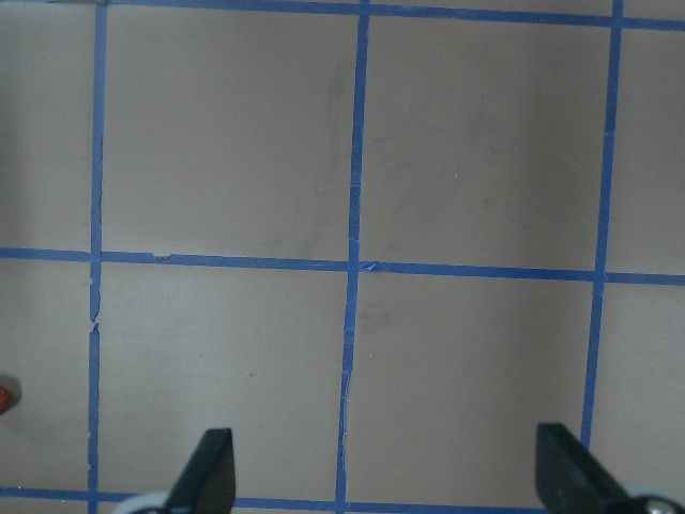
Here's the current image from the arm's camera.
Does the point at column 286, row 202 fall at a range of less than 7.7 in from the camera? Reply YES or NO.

NO

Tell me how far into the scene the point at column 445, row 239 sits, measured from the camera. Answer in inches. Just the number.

18.6

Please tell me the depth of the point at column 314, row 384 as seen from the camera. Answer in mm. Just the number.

482

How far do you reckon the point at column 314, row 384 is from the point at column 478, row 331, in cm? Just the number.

16.7

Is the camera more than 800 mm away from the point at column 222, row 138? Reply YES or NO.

NO

